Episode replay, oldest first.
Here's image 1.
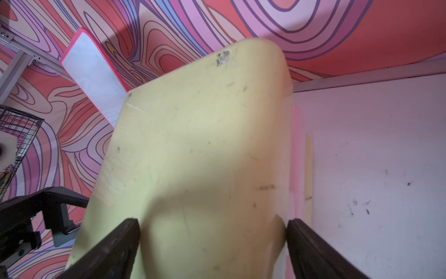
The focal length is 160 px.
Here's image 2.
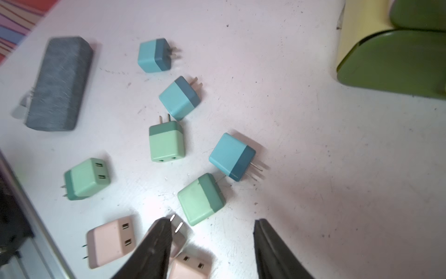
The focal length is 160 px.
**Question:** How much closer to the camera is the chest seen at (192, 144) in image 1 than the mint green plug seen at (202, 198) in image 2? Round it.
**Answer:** 0.08 m.

